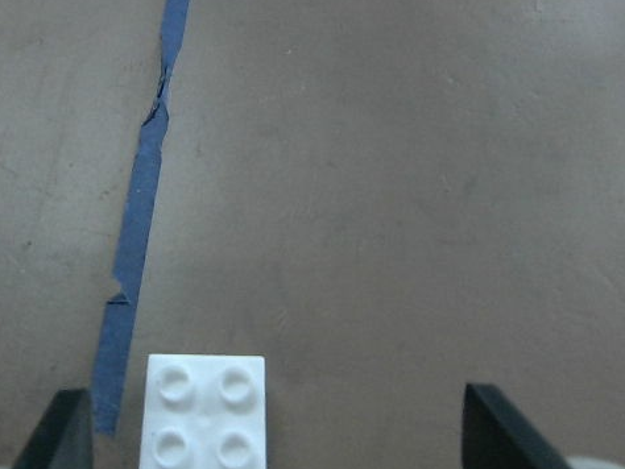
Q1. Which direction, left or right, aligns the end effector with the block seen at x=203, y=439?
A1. left

